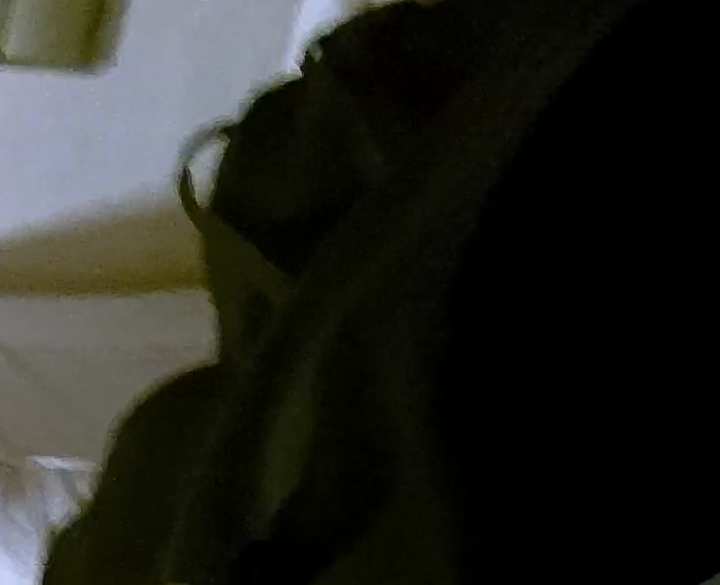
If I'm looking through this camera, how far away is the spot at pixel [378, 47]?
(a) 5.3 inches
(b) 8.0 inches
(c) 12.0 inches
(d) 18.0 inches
b
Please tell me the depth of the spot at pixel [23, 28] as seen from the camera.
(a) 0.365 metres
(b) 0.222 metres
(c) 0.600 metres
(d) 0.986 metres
a
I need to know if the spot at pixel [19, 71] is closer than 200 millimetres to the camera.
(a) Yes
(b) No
b
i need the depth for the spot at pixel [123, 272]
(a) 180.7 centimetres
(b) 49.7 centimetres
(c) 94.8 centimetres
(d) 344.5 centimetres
b
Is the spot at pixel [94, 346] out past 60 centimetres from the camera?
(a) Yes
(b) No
b
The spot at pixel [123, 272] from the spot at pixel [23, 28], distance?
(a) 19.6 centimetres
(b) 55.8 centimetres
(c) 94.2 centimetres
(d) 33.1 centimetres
a
